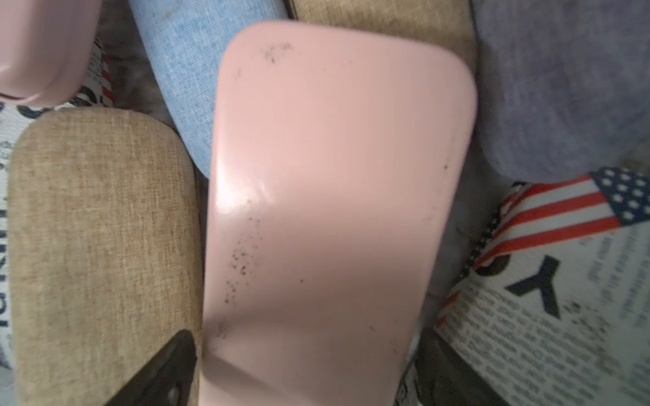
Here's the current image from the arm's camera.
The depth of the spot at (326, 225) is 7.6 centimeters.
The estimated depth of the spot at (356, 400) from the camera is 8.9 centimeters.
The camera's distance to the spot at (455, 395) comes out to 7.8 centimeters.
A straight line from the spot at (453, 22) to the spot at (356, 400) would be 11.8 centimeters long.
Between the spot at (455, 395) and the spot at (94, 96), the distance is 16.6 centimeters.
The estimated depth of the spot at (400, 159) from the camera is 7.2 centimeters.
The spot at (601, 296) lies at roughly 9.3 centimeters from the camera.
